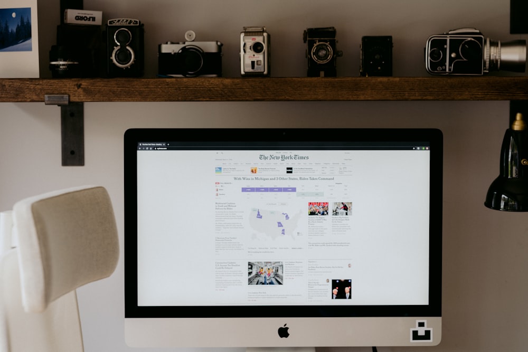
Going by longest dimension, the larger of the film box and the computer monitor is the computer monitor.
